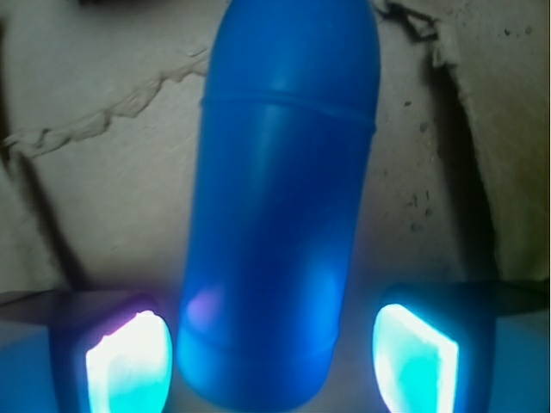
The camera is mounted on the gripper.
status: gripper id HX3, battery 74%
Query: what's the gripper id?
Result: the gripper id is HX3.
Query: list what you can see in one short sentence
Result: there's a smooth blue bottle-like object, two glowing gripper fingers and a torn, brownish-grey surface.
Query: Estimate how far from the lens the point at 73,139 is. [metres] Tell me briefly.
Result: It's roughly 0.073 m from the lens.
Query: Let me know the depth of the point at 452,228. [metres] Tell me briefly.
Result: Estimated at 0.070 m.
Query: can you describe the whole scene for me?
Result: a smooth, rounded blue object that looks like a bottle is lying between two gripper fingers with bright cyan-white glowing tips. the surface underneath is brownish-grey with ragged tears and dark gaps. the image is a bit dim and blurry.
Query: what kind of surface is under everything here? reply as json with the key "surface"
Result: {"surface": "worn, torn brownish-grey material that looks like cardboard"}
Query: is the bottle at 281,197 further away than 0.033 m from cam
Result: yes
Query: How far into the scene is the point at 447,216, counting from the camera, in metres? Tell me briefly.
Result: It's about 0.069 m away.
